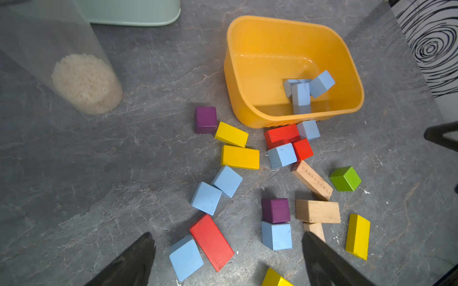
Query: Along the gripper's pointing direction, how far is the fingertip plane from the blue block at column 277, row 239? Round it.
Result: approx. 7 centimetres
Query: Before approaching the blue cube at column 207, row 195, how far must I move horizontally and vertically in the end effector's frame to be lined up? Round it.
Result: 3 centimetres left; 6 centimetres down
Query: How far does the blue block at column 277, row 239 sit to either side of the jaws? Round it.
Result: 7 centimetres right
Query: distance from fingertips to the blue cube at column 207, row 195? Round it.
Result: approx. 11 centimetres
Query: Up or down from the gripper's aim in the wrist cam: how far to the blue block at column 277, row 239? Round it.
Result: 11 centimetres down
